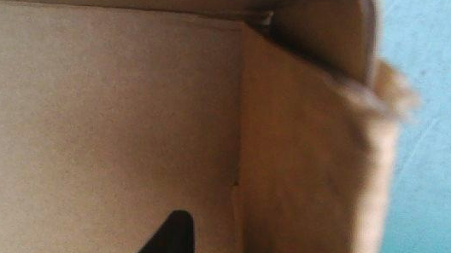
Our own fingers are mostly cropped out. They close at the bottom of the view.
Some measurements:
Prompt: Which way and how far, horizontally and vertically, to line the fingers up with the box at 143,83?
Response: left by 1.3 inches; up by 1.5 inches

